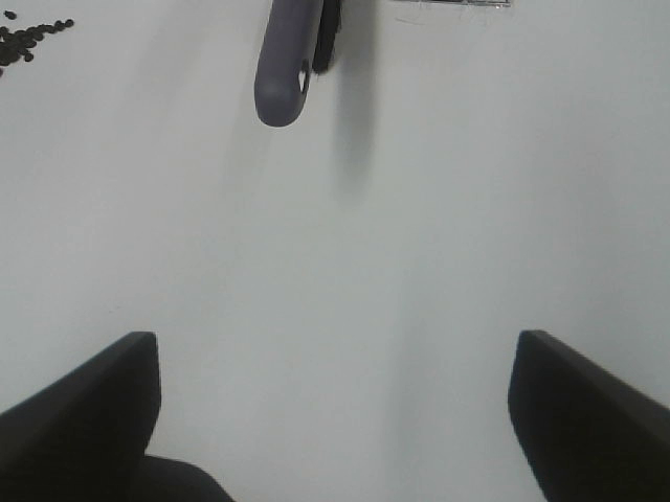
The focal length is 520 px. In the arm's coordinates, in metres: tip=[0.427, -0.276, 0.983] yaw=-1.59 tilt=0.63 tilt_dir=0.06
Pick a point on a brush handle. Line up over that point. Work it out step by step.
Brush handle: at (284, 67)
Spot straight below the gripper: (346, 371)
Error right in the image ≈ -0.033 m
Error up in the image ≈ 0.158 m
Image right, in the arm's axes = (cos(yaw), sin(yaw)) = (cos(-1.59), sin(-1.59)) = (-0.019, -1.000)
Image up, in the arm's axes = (-sin(yaw), cos(yaw)) = (1.000, -0.019)
Move = error right × image right + error up × image up = -0.033 × (-0.019, -1.000) + 0.158 × (1.000, -0.019) = (0.159, 0.030) m
Goal = tip + move = (0.427, -0.276) + (0.159, 0.030) = (0.586, -0.246) m
Length of the move = √(0.159² + 0.030²) = 0.162 m
Lined up before moving (within 0.02 m)? 0.162 ≥ 0.02, so no
